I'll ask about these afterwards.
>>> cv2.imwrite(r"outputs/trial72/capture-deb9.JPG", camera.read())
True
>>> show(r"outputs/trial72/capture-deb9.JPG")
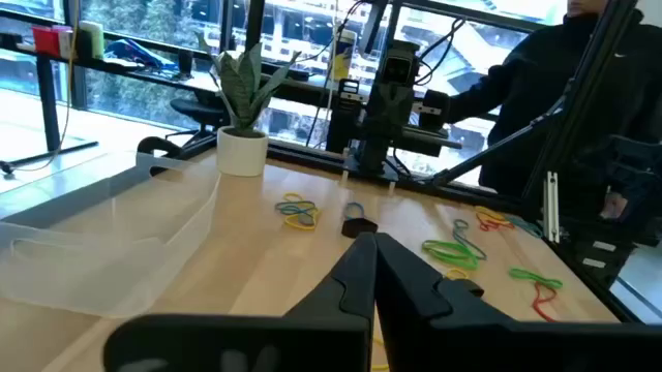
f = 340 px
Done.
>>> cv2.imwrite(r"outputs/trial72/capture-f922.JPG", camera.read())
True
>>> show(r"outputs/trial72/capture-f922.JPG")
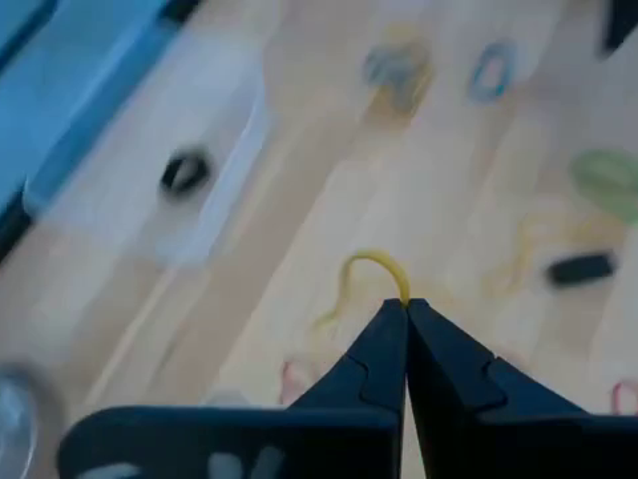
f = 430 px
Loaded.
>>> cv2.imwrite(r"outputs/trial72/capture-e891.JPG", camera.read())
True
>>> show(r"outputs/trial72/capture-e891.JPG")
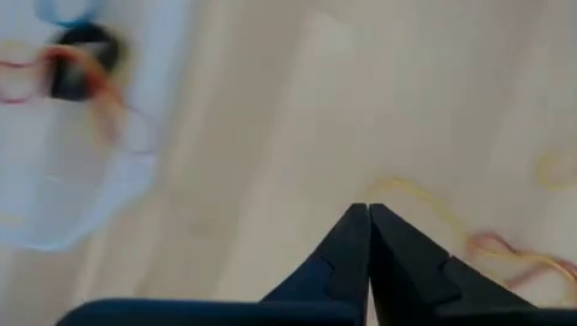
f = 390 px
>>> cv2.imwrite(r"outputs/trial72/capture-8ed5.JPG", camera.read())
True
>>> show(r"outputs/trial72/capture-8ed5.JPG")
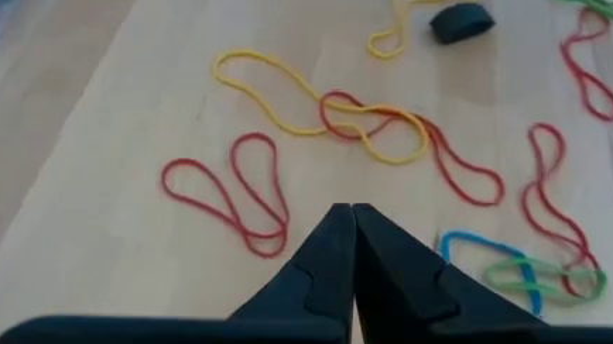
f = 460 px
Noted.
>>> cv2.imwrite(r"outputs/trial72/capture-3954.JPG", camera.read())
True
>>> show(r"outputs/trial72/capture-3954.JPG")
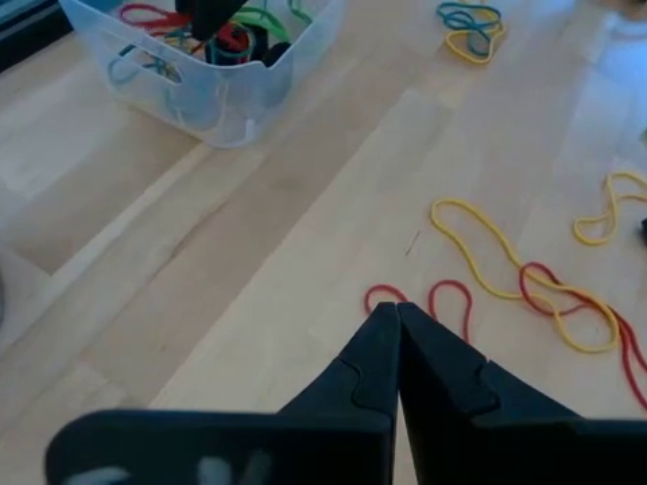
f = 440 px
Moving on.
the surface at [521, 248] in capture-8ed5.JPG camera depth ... 29.8 cm
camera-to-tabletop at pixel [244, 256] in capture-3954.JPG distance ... 27.9 cm
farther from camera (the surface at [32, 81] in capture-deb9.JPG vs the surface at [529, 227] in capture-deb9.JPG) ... the surface at [32, 81] in capture-deb9.JPG
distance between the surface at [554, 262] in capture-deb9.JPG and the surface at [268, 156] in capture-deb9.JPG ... 60.1 cm
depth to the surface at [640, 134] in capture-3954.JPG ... 39.8 cm
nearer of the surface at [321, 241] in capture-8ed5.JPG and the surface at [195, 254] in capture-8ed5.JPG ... the surface at [321, 241] in capture-8ed5.JPG
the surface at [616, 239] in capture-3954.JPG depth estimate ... 33.1 cm
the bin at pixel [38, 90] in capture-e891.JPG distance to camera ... 27.1 cm
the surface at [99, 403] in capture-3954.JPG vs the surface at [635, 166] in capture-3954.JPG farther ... the surface at [635, 166] in capture-3954.JPG
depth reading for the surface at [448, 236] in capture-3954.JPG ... 31.0 cm
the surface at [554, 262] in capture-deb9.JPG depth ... 55.3 cm
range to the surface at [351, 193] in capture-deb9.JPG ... 66.1 cm
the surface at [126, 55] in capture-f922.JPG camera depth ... 49.6 cm
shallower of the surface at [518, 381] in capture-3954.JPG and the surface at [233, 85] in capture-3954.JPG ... the surface at [518, 381] in capture-3954.JPG
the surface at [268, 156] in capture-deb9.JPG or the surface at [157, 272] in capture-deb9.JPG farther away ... the surface at [268, 156] in capture-deb9.JPG
